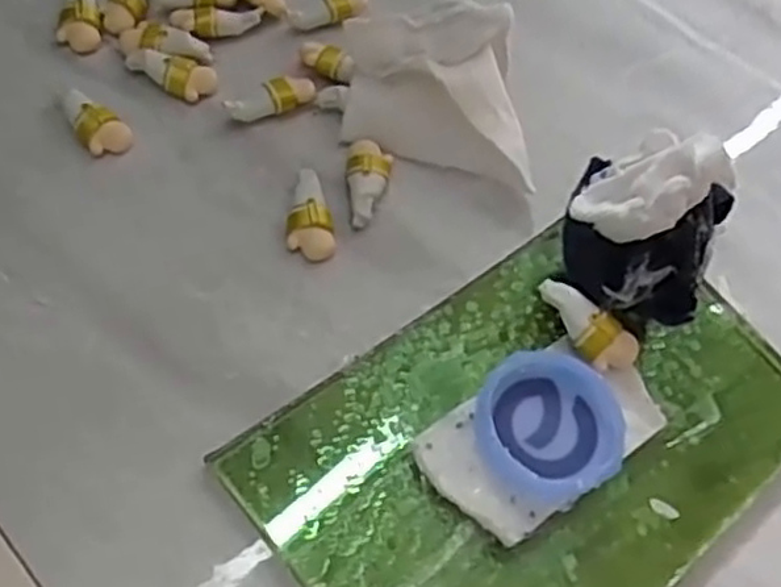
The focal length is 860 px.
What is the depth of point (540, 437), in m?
0.15
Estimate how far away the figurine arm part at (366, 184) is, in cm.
18.7
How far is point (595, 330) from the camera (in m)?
0.16
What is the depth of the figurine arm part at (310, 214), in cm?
18.2
